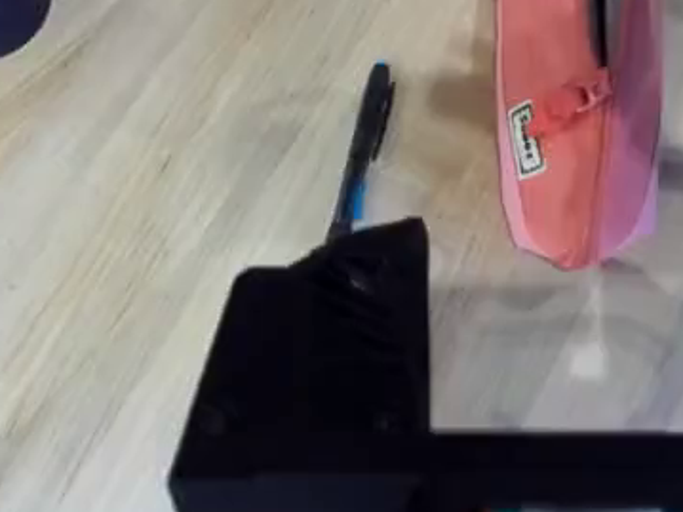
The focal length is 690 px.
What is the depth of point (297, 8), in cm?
40.9
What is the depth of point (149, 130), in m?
0.39
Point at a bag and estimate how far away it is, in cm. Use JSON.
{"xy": [579, 54], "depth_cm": 30.9}
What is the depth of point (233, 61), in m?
0.40
